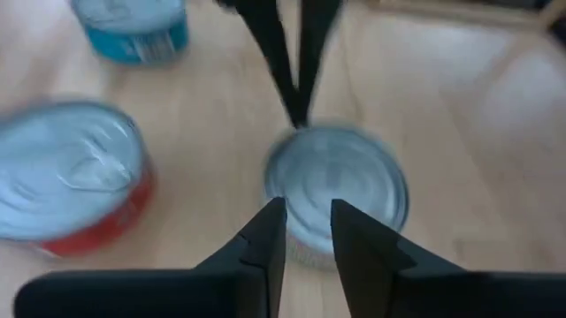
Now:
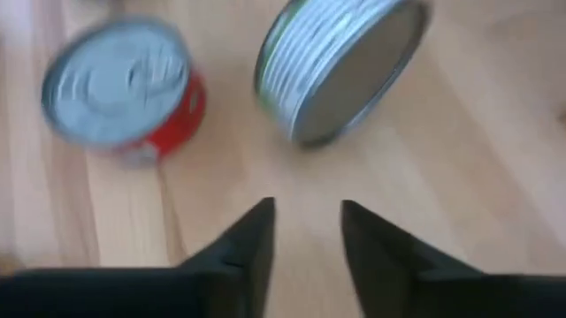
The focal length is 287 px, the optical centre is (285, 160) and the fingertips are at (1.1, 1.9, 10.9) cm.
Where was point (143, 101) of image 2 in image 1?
[80, 195]
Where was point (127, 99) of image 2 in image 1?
[62, 192]
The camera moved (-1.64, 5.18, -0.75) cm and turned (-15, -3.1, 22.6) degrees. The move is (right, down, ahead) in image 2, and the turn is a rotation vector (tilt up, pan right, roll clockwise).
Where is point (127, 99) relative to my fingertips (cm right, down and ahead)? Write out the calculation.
In image 1: (62, 192)
Lens distortion: small
Corrected for the turn = (62, 192) rotated by (15, 3.1, -22.6) degrees = (105, 194)
Shift in y = 194 - 99 = 95 px
Pixels from centre = 194 - 160 = 34 px
Depth = (focal length * move down - pixels from centre * move ahead) / shift = (287 * 5.18 - 34 * (-0.75)) / 95 = (1486.66 - (-25.5)) / 95 = 1512.16 / 95 = 15.9 cm
Right of the camera = (x - centre x) * depth / focal length = (127 - 285) * 15.9 / 287 = -8.8 cm
Down from the camera = (y - centre y) * depth / focal length = (99 - 160) * 15.9 / 287 = -3.4 cm
Offset = (right, down, depth) - fingertips = (-8.8, -3.4, 15.9) - (1.1, 1.9, 10.9) = (-9.9, -5.3, 5.0) cm
If I closed now, would that point be between the fingertips? no
